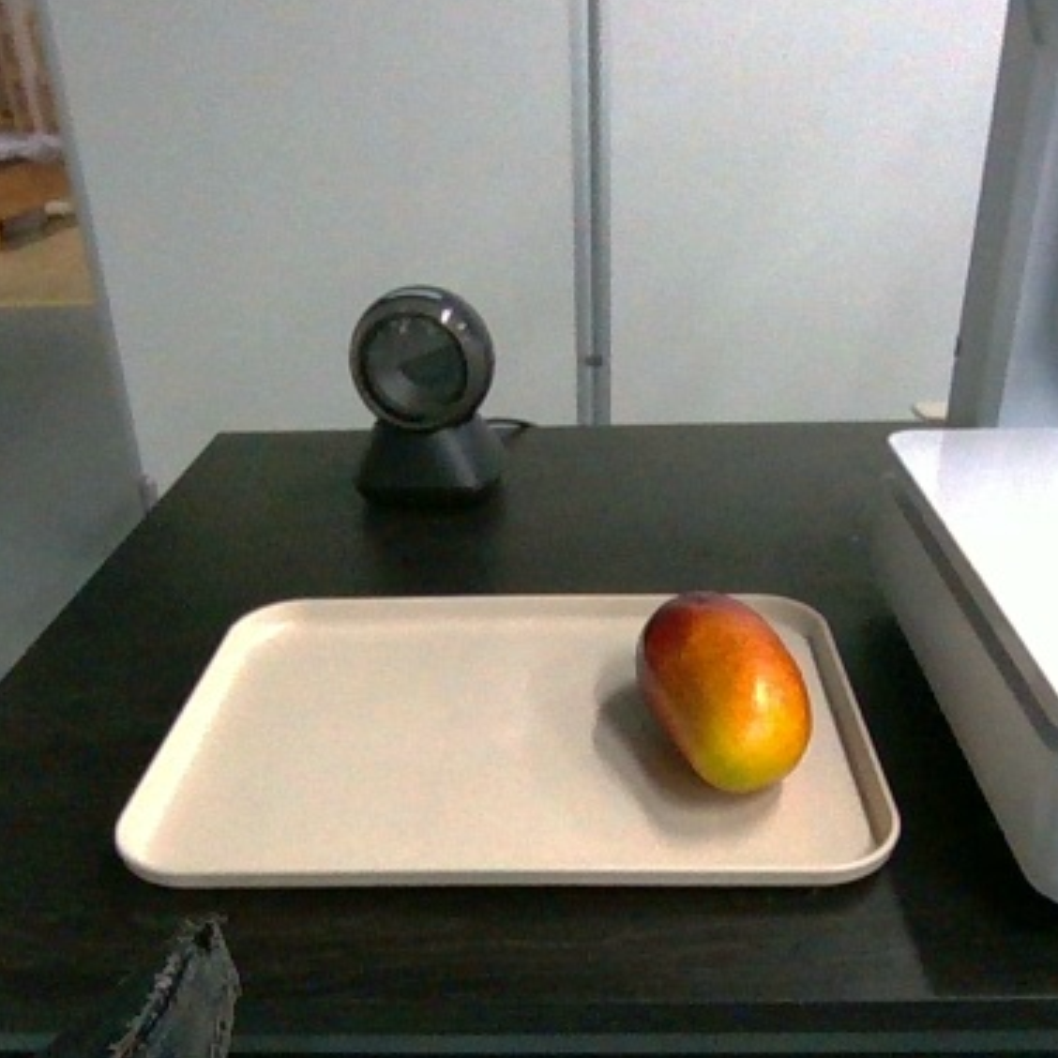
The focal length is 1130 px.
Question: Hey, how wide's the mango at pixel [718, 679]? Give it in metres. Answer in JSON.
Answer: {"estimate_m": 0.059}

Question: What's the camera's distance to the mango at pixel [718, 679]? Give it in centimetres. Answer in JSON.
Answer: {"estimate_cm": 44.4}

